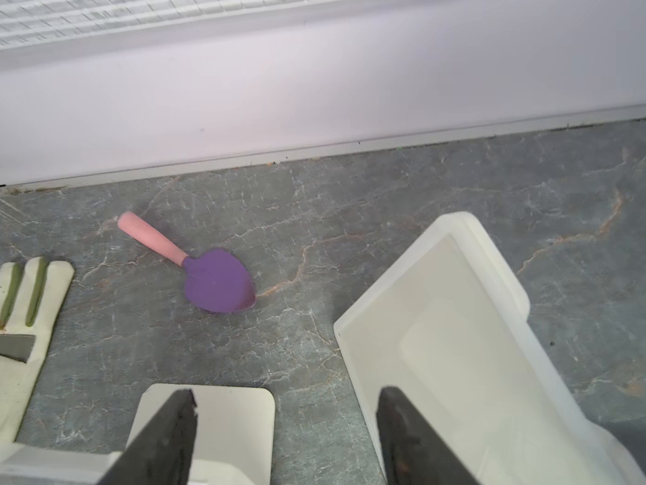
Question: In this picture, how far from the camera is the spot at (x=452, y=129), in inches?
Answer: Approximately 19.5 in.

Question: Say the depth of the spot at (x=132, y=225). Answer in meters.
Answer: Approximately 0.378 m.

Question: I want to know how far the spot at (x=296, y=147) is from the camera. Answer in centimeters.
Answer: Approximately 47.9 cm.

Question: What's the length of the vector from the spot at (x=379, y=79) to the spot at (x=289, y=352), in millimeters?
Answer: Approximately 340 mm.

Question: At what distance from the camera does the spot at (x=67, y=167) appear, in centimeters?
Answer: Approximately 45.2 cm.

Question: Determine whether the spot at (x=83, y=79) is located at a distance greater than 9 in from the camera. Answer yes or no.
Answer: Yes.

